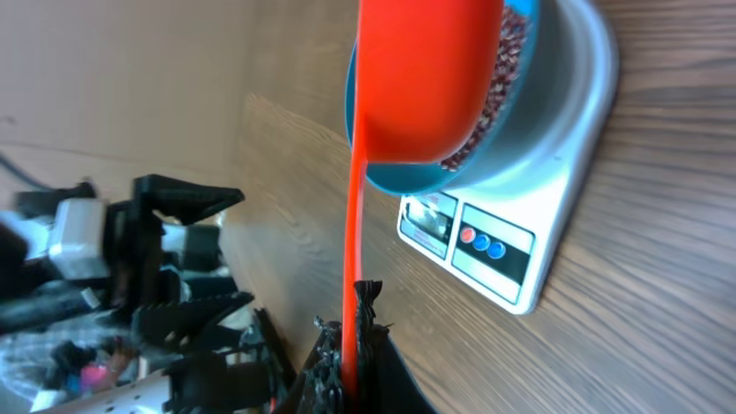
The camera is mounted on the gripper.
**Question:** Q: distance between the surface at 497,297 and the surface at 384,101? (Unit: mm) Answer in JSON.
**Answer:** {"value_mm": 220}

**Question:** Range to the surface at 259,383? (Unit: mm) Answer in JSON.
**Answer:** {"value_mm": 549}

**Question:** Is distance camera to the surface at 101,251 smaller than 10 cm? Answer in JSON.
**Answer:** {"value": false}

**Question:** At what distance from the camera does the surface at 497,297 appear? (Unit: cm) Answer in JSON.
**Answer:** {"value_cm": 27}

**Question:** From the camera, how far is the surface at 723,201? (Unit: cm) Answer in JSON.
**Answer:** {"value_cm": 19}

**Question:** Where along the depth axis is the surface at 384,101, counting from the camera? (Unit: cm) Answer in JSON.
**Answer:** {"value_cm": 10}

